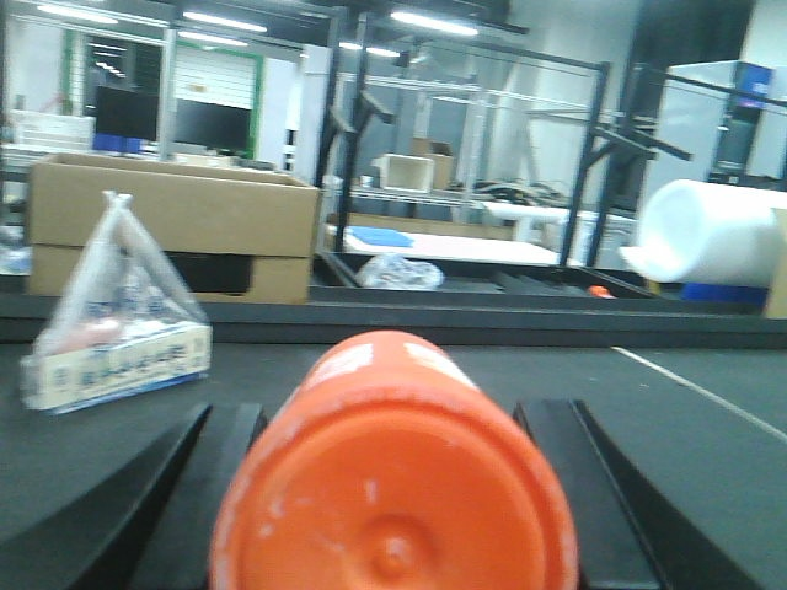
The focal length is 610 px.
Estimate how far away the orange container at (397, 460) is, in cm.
8.1
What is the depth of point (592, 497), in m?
0.086
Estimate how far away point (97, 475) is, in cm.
64.3
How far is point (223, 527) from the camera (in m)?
0.079
